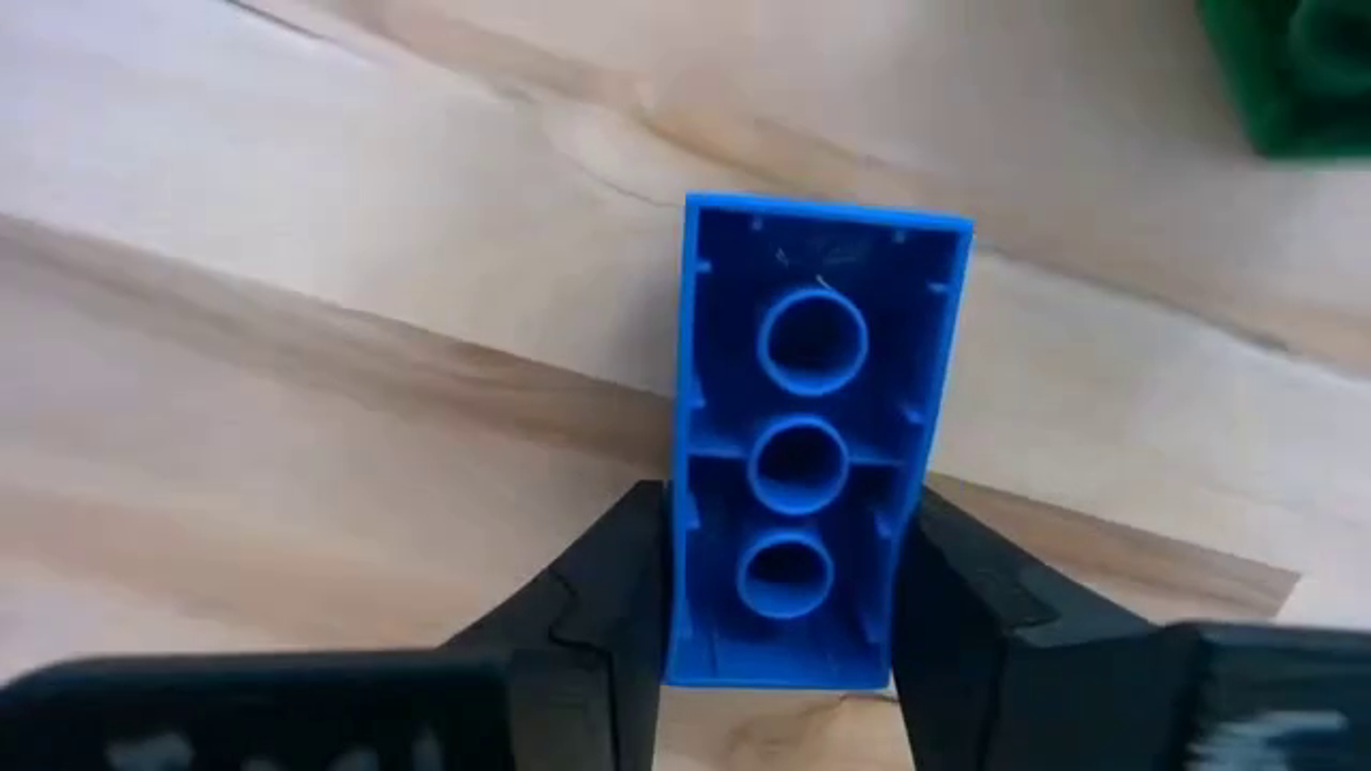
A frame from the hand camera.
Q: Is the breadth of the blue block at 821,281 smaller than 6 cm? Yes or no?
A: yes
